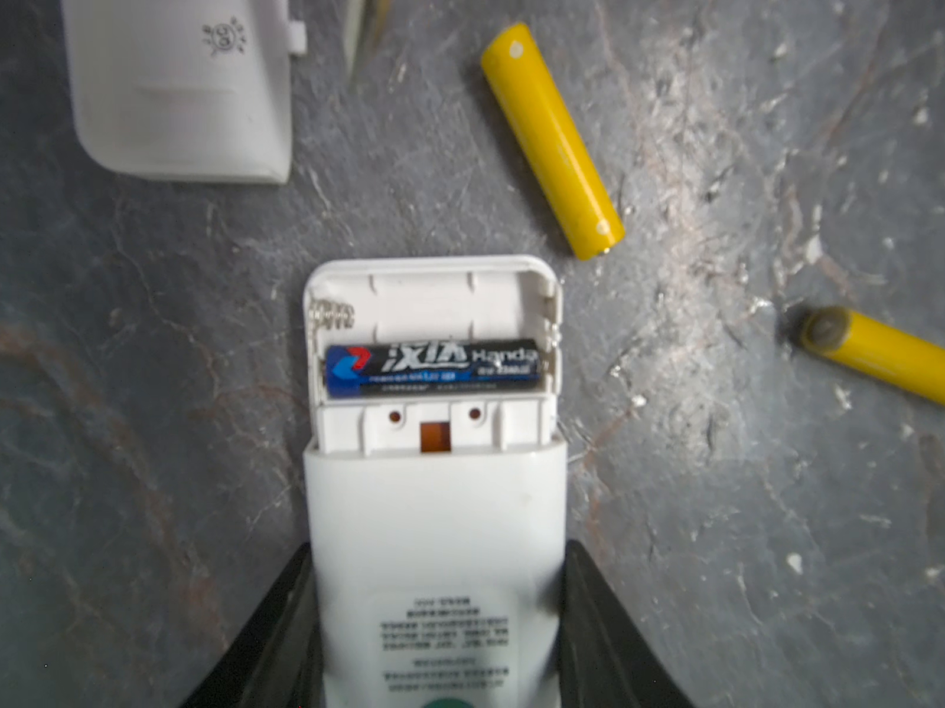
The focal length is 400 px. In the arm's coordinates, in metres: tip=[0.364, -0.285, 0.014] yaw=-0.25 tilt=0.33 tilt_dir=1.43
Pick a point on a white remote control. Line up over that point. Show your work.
White remote control: at (434, 509)
Going straight down, the gripper lands at: (437, 571)
Gap right in the picture ≈ -0.001 m
Gap up in the picture ≈ 0.023 m
Picture right, in the arm's axes = (cos(yaw), sin(yaw)) = (cos(-0.25), sin(-0.25)) = (0.969, -0.247)
Picture up, in the arm's axes = (-sin(yaw), cos(yaw)) = (0.247, 0.969)
Move = gap right · picture right + gap up · picture up = -0.001 · (0.969, -0.247) + 0.023 · (0.247, 0.969) = (0.005, 0.023) m
Goal = tip + move = (0.364, -0.285) + (0.005, 0.023) = (0.369, -0.262) m
Length of the move = √(0.005² + 0.023²) = 0.024 m
Lined up before moving (within 0.02 m)? 0.024 ≥ 0.02, so no
